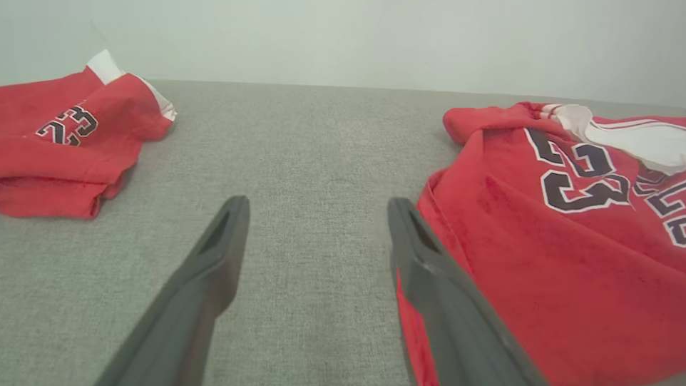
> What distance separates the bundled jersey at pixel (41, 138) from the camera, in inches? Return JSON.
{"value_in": 8.2}
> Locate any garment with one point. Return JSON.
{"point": [597, 268]}
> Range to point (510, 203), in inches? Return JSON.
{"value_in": 9.9}
